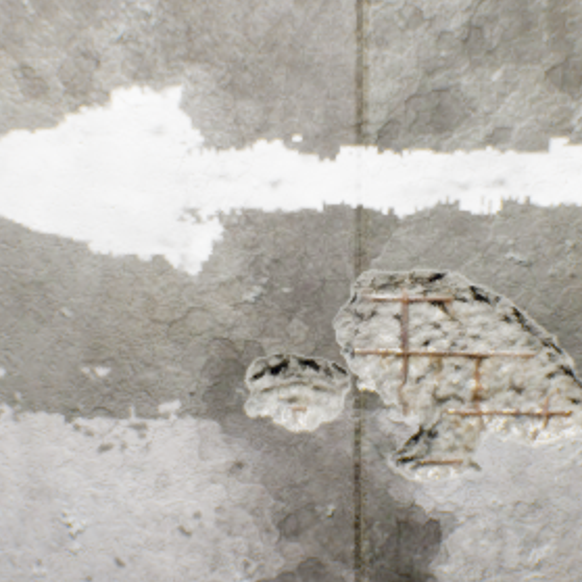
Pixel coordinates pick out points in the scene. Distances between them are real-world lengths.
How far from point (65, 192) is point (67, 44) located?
11.7 inches

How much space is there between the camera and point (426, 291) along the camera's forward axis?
1.42 m

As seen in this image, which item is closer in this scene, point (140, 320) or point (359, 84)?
point (359, 84)

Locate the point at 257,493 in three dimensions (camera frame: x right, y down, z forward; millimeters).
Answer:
(-72, 458, 1527)

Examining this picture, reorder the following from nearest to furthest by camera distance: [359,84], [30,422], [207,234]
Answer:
[359,84], [207,234], [30,422]

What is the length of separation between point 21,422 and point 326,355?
2.30ft

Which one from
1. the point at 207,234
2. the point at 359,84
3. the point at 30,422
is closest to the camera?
the point at 359,84

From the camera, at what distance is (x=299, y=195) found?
1399 mm

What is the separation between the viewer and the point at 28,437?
5.05ft

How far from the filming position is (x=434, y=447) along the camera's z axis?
4.87 ft

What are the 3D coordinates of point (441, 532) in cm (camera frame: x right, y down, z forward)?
(35, 55, 151)

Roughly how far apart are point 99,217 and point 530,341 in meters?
0.96

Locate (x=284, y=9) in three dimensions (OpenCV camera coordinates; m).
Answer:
(-0.01, -0.55, 1.30)

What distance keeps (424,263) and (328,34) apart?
0.51m

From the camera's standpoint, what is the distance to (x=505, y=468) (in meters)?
1.48

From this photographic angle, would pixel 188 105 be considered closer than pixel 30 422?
Yes

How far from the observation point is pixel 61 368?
1.51 m

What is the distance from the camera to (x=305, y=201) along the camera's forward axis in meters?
1.40

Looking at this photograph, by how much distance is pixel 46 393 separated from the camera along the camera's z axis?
1520mm

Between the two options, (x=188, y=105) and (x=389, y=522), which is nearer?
(x=188, y=105)

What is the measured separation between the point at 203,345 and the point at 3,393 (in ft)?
1.52

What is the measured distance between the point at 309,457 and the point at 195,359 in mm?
339

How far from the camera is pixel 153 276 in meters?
1.45
